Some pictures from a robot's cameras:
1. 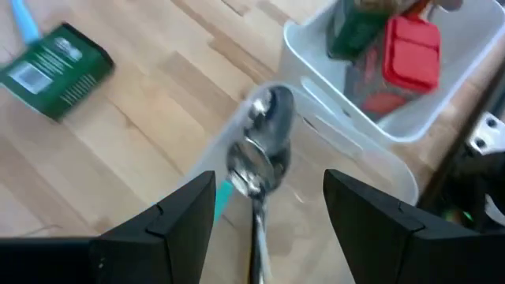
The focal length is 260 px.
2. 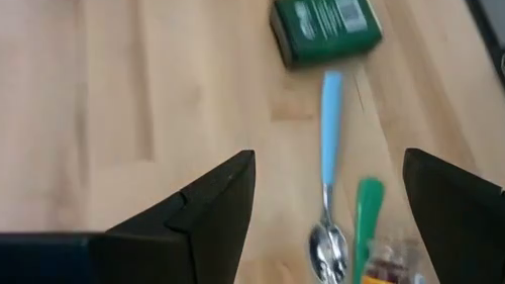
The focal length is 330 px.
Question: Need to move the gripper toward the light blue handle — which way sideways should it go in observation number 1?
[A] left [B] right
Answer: [A]

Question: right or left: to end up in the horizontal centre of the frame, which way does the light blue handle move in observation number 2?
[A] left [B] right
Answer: [A]

